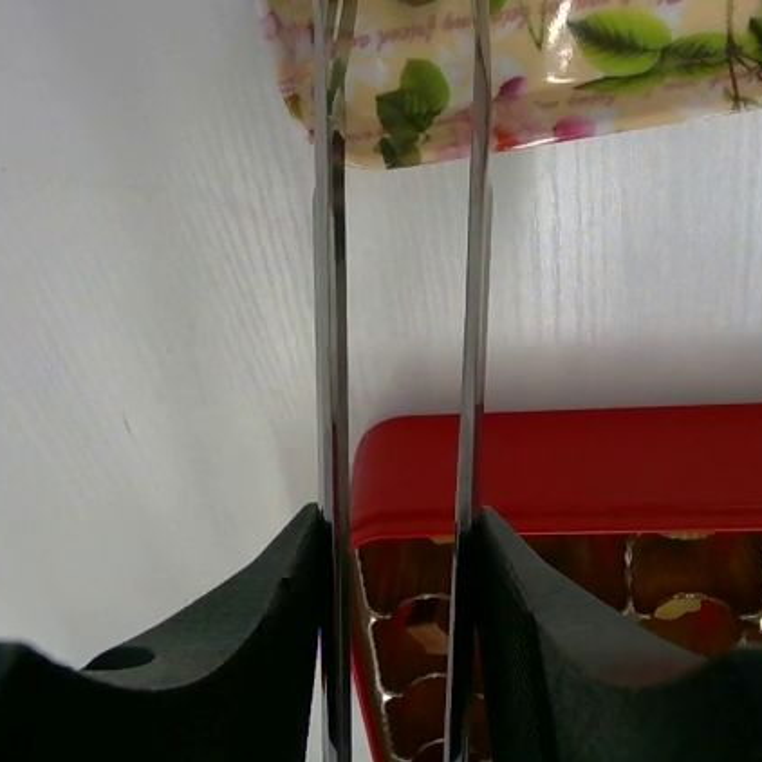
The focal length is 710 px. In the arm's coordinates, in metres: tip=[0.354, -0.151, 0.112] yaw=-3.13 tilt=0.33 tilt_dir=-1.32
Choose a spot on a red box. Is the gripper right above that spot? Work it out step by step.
Red box: at (589, 483)
Spot straight below the gripper: (424, 334)
Offset right in the picture ≈ 0.052 m
Offset up in the picture ≈ -0.029 m
Picture right, in the arm's axes = (cos(yaw), sin(yaw)) = (cos(-3.13), sin(-3.13)) = (-1.000, -0.012)
Picture up, in the arm's axes = (-sin(yaw), cos(yaw)) = (0.012, -1.000)
Move = offset right × picture right + offset up × picture up = 0.052 × (-1.000, -0.012) + (-0.029) × (0.012, -1.000) = (-0.052, 0.028) m
New position = tip + move = (0.354, -0.151) + (-0.052, 0.028) = (0.302, -0.123) m
Distance to move = √((-0.052)² + 0.028²) = 0.059 m
Lined up (within 0.02 m)? 0.059 ≥ 0.02, so no
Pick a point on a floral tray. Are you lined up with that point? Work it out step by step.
Floral tray: at (582, 67)
Spot straight below the gripper: (424, 334)
Offset right in the picture ≈ 0.041 m
Offset up in the picture ≈ 0.080 m
Picture right, in the arm's axes = (cos(yaw), sin(yaw)) = (cos(-3.13), sin(-3.13)) = (-1.000, -0.012)
Picture up, in the arm's axes = (-sin(yaw), cos(yaw)) = (0.012, -1.000)
Move = offset right × picture right + offset up × picture up = 0.041 × (-1.000, -0.012) + 0.080 × (0.012, -1.000) = (-0.040, -0.080) m
New position = tip + move = (0.354, -0.151) + (-0.040, -0.080) = (0.314, -0.231) m
Distance to move = √((-0.040)² + (-0.080)²) = 0.089 m
Lined up (within 0.02 m)? 0.089 ≥ 0.02, so no
